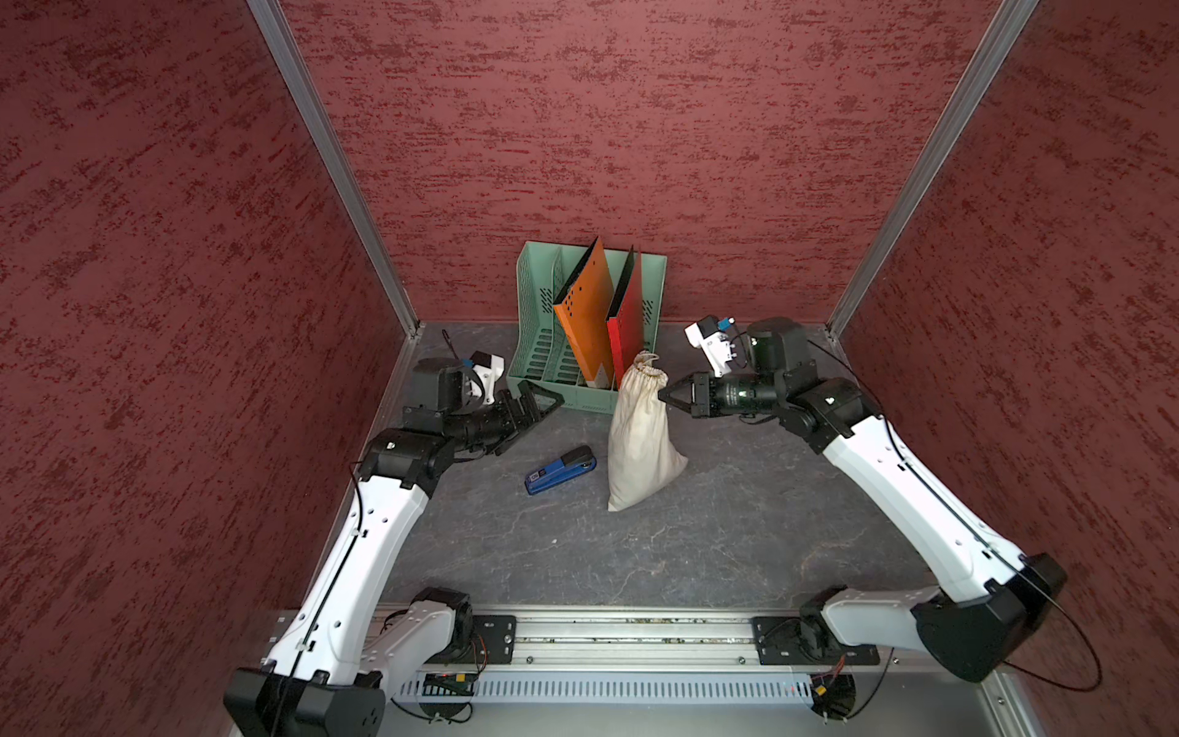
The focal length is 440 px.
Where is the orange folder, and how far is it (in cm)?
(586, 303), 93.3 cm
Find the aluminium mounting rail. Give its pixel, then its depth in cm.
(537, 639), 77.0 cm
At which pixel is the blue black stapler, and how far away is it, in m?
(579, 460), 0.948 m
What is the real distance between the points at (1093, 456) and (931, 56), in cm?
69.1
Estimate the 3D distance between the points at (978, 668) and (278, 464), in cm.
98.1
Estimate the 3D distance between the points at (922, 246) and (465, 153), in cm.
97.7
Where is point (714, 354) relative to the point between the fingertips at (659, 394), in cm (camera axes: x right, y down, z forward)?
7.1, -6.1, -5.8
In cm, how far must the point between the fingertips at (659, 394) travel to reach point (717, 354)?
11.2
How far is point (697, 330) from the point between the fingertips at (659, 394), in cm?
11.7
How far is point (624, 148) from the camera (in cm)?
88.9
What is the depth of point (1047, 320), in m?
0.677
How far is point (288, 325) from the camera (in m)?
0.788
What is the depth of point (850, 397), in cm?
50.8
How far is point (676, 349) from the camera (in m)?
1.190
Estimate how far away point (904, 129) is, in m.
0.865
